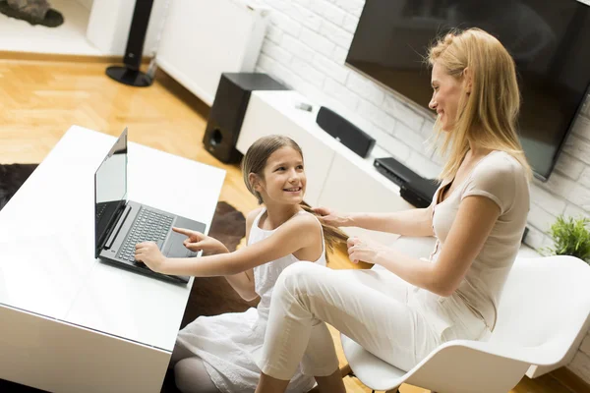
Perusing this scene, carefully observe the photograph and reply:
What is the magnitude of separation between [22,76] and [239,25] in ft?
4.24

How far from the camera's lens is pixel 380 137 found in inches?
136

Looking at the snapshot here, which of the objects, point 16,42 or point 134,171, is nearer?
point 134,171

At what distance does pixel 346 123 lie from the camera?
3352mm

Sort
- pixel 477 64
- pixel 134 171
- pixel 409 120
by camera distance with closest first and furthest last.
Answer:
pixel 477 64 < pixel 134 171 < pixel 409 120

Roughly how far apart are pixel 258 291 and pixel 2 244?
728 mm

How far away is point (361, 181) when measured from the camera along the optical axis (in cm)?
313

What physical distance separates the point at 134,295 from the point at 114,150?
1.50 ft

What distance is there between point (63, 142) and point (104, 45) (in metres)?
2.24

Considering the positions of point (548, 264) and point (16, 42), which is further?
point (16, 42)

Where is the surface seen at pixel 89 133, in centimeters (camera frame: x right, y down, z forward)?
(-79, -25, 262)

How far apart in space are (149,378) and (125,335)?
13cm

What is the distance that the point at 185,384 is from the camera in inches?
75.6

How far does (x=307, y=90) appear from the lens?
3869 mm

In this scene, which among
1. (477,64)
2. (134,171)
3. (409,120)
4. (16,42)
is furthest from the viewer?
(16,42)

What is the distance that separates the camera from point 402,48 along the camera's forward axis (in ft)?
10.6

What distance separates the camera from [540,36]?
2.64 meters

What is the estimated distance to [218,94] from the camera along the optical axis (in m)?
3.83

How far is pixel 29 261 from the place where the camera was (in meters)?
1.77

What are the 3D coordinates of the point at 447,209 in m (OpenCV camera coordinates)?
(0.38, 0.03, 1.68)

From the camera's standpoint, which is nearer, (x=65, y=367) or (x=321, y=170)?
(x=65, y=367)

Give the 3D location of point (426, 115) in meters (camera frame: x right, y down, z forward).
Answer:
(0.62, -0.39, 3.21)

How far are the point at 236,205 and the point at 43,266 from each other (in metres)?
1.60
